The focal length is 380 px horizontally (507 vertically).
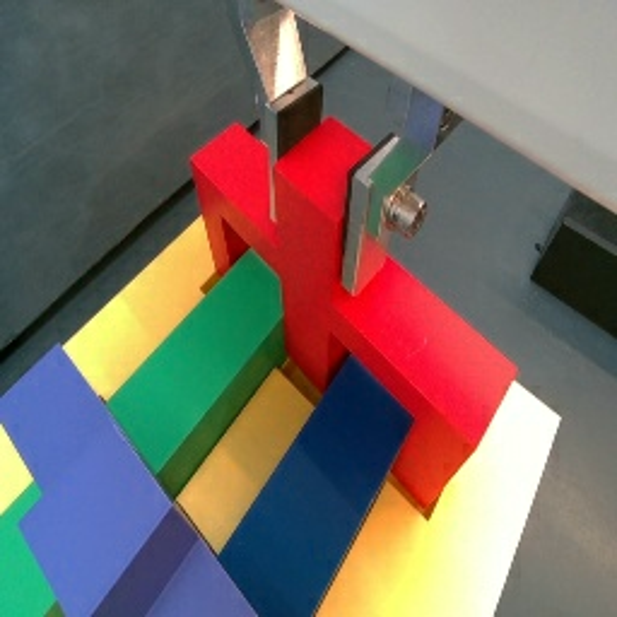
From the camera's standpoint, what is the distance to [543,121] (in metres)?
0.061

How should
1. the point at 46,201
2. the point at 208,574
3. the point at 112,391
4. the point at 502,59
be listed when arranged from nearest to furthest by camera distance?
the point at 502,59 → the point at 208,574 → the point at 112,391 → the point at 46,201

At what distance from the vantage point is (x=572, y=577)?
8.34 inches

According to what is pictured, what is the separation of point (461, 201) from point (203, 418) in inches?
11.27

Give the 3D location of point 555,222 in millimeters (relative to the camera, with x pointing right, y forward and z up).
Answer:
(220, 323, 57)

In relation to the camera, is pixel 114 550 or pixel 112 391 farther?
pixel 112 391

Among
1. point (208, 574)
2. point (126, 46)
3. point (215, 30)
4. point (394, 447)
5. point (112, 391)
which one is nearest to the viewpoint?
point (208, 574)

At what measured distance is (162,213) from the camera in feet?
1.097

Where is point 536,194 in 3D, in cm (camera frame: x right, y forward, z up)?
(22.2, 35.4, 8.3)

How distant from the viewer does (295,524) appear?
0.143m

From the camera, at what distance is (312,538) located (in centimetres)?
14.0

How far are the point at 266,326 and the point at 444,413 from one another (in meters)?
0.091

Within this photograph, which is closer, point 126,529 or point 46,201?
point 126,529

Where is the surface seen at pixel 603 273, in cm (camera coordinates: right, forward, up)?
(21.5, 26.5, 2.0)

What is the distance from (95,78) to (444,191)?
308mm

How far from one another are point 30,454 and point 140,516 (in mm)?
73

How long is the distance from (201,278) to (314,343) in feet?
0.302

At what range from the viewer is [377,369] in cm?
14.5

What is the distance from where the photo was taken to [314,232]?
0.132m

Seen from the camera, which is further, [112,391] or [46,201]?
[46,201]

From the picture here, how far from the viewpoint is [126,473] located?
0.107 metres

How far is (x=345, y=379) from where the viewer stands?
169 mm

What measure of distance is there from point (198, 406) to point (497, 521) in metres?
0.144
